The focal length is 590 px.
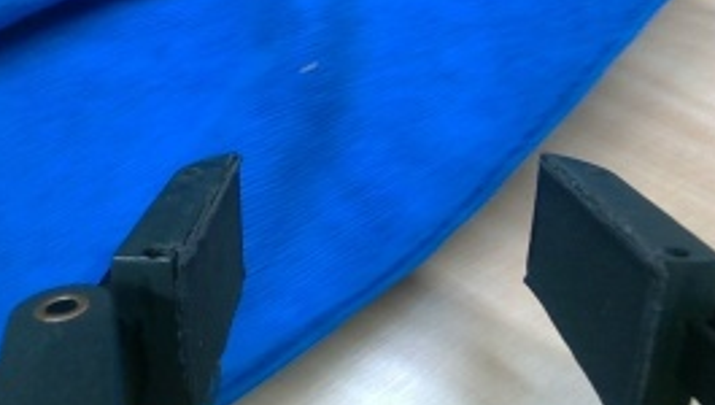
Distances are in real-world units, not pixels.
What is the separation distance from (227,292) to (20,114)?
0.110m

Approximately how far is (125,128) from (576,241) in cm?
12.3

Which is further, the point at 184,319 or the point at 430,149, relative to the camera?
the point at 430,149

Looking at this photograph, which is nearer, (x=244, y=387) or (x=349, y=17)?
(x=244, y=387)

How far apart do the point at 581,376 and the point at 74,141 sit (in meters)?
0.140

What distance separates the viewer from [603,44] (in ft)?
0.536

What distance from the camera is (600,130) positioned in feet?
0.535

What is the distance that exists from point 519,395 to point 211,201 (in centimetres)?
8.4

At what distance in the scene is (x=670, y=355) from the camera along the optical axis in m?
0.073

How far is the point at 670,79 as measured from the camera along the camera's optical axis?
17.2 centimetres

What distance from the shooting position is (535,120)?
0.499 ft

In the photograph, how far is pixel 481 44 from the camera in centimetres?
16.8

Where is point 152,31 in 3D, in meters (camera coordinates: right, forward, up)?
(-0.063, 0.174, 0.052)

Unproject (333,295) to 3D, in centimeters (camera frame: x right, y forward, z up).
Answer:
(-0.5, 12.0, -1.9)

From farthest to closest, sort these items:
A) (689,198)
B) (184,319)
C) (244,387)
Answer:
(689,198) → (244,387) → (184,319)

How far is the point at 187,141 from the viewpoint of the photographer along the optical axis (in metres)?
0.155

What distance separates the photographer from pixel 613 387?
81 millimetres

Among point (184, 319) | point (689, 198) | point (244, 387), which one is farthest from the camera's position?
point (689, 198)

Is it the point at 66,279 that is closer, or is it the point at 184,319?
the point at 184,319

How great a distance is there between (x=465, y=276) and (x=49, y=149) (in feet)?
0.377

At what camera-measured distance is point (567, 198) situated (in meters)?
0.089

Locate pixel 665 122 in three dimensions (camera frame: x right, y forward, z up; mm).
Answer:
(86, 164, 22)

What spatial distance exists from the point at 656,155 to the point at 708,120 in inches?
0.82
